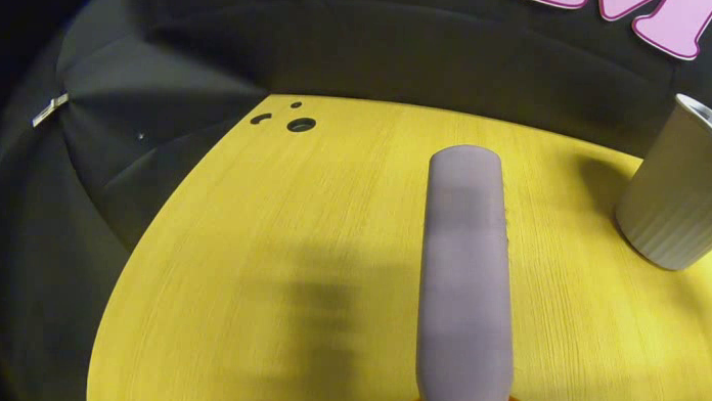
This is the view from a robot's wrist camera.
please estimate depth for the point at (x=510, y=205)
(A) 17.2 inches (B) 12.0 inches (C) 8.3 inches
A
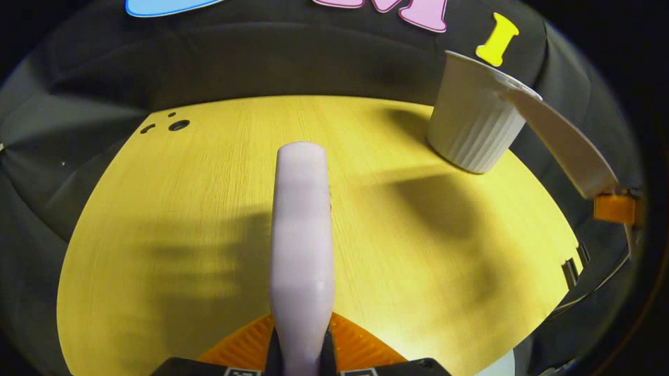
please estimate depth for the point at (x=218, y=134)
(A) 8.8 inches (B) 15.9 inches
B
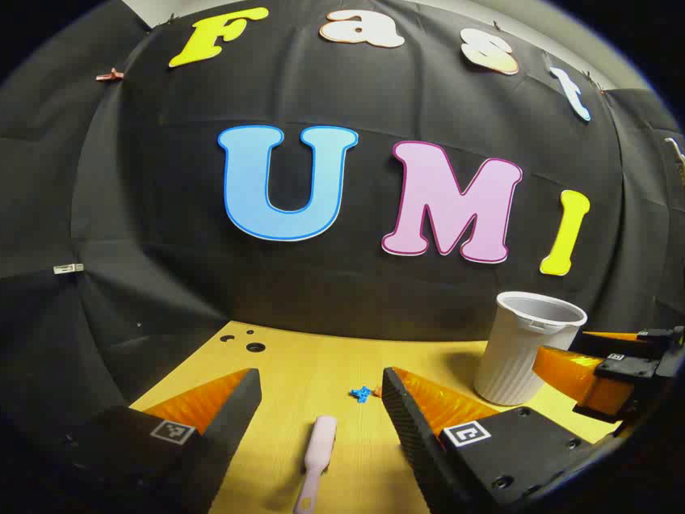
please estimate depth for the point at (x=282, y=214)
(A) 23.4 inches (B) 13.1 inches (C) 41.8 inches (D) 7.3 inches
A
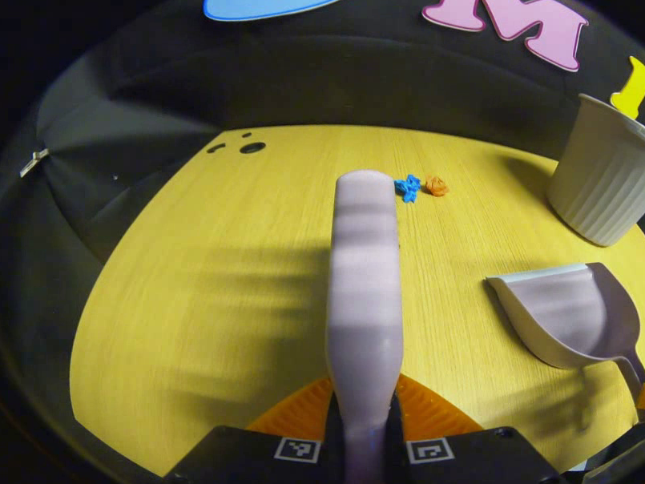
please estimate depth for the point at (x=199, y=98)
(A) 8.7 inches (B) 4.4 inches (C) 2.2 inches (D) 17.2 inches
D
